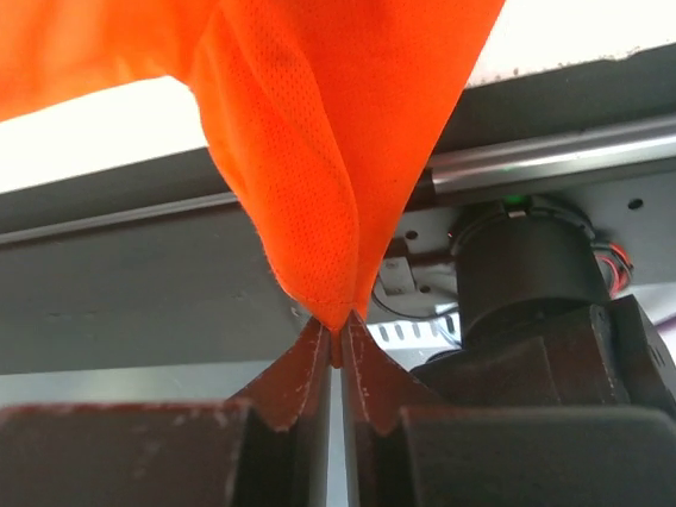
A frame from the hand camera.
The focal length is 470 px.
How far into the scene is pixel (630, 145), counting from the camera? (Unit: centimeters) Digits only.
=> 19.7
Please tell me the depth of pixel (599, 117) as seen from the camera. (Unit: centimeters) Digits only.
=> 19.8
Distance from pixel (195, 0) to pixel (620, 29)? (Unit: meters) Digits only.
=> 0.158
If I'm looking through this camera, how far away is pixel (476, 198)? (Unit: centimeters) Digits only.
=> 21.7
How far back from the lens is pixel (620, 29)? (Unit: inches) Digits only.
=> 6.7
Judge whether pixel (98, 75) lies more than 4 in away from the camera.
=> Yes
